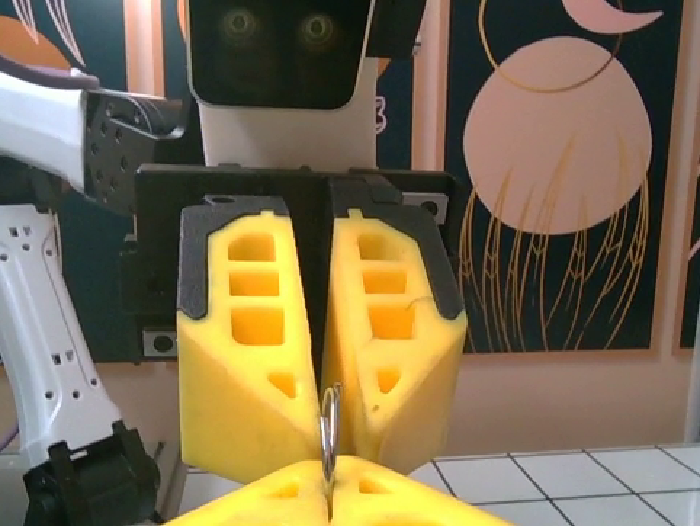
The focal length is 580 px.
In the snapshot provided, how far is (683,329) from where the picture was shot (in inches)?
32.63

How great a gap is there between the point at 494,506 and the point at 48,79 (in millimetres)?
568

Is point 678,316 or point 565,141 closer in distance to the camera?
point 565,141

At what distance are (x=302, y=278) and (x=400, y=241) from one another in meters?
0.038

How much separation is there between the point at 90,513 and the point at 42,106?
26.8 cm

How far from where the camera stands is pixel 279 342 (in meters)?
0.115

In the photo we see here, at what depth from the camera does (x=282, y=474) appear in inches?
3.23

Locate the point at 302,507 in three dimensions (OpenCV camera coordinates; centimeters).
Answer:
(-0.6, 3.1, 7.2)

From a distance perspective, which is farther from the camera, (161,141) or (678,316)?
(678,316)

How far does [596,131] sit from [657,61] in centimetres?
11.6

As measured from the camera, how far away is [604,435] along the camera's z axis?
82.6cm

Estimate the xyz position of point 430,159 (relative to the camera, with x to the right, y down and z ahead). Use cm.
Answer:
(10.2, -13.2, 74.5)

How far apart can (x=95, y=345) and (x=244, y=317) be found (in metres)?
0.676

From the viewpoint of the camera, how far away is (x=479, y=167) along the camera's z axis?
75.8 cm

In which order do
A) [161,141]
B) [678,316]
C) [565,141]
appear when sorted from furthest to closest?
[678,316] → [565,141] → [161,141]

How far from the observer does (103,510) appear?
1.261 feet

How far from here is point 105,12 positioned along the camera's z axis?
666mm

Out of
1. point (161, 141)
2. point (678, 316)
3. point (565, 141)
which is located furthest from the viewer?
point (678, 316)

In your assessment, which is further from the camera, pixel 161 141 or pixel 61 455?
pixel 61 455

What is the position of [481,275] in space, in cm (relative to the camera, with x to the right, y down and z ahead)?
(17.4, 1.7, 77.6)

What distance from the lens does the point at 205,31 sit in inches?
5.51

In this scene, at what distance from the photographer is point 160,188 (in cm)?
14.9

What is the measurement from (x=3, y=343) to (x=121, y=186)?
0.711 feet
